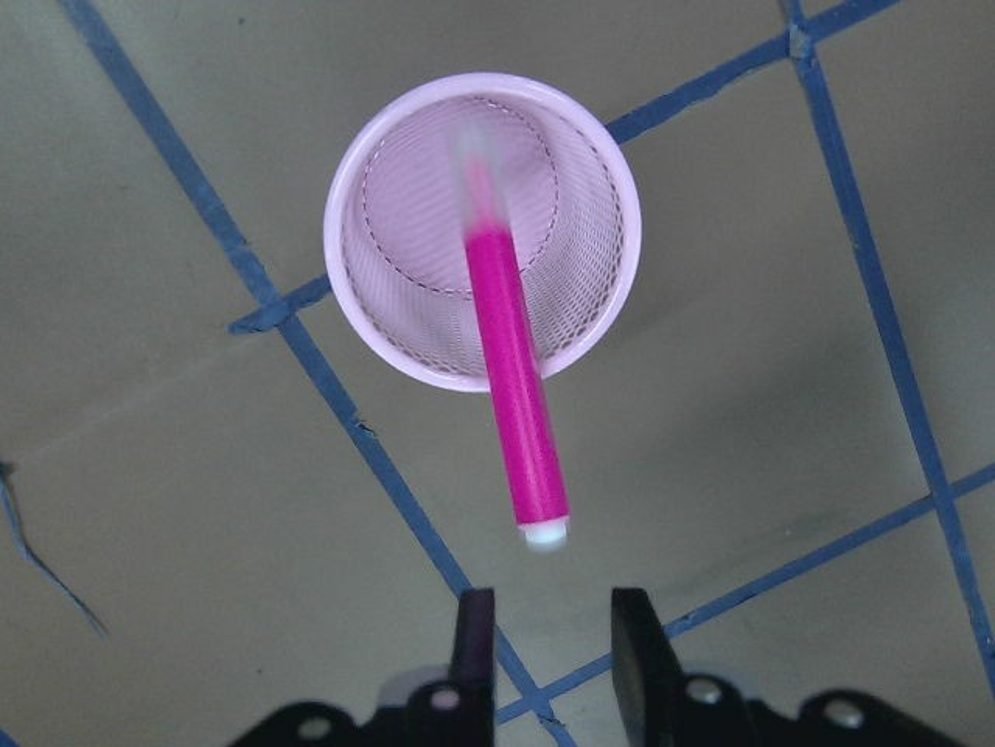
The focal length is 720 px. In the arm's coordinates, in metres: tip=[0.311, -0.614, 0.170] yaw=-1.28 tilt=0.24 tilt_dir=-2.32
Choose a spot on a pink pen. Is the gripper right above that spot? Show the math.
Pink pen: at (537, 486)
Going straight down, the gripper lands at: (481, 392)
Offset right in the image ≈ 0.002 m
Offset up in the image ≈ 0.020 m, after correcting for the viewing angle (in raw pixels, the point is below the landing spot)
Image right, in the arm's axes = (cos(yaw), sin(yaw)) = (cos(-1.28), sin(-1.28)) = (0.287, -0.958)
Image up, in the arm's axes = (-sin(yaw), cos(yaw)) = (0.958, 0.287)
Move = offset right × image right + offset up × image up = 0.002 × (0.287, -0.958) + 0.020 × (0.958, 0.287) = (0.020, 0.004) m
New position = tip + move = (0.311, -0.614) + (0.020, 0.004) = (0.331, -0.610) m
Distance to move = √(0.020² + 0.004²) = 0.02040 m
Lined up (within 0.02 m)? 0.02040 ≥ 0.02, so no
